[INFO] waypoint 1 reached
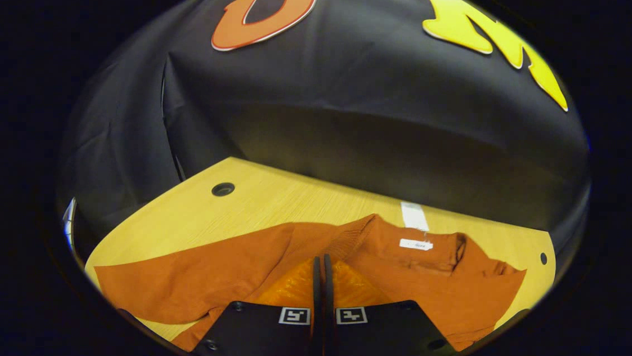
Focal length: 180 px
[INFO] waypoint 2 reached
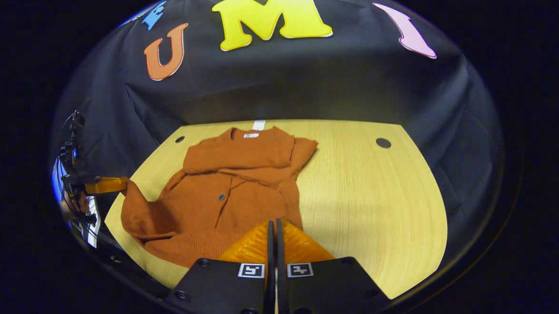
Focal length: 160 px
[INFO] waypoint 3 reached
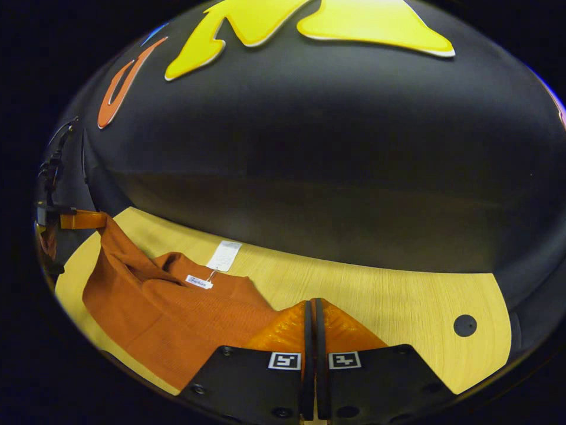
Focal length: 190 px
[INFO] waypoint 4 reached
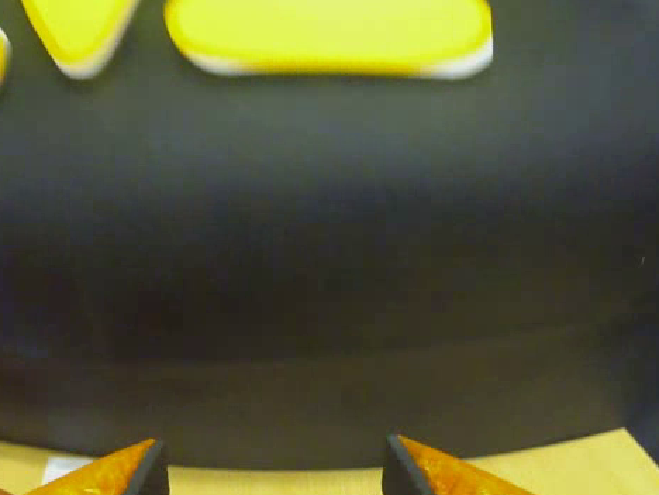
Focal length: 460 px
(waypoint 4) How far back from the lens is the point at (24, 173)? Around 20.2 centimetres.
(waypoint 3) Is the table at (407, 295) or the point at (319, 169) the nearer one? The point at (319, 169) is nearer.
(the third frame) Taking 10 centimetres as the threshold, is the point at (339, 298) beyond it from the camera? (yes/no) Yes.
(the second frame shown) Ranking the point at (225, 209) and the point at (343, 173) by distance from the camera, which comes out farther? Farther: the point at (343, 173)
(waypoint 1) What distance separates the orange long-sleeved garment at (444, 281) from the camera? It's 15.5 centimetres away.
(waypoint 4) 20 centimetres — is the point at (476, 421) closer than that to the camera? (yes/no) No.
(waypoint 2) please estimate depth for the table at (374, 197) Somewhere near 28.4 centimetres.
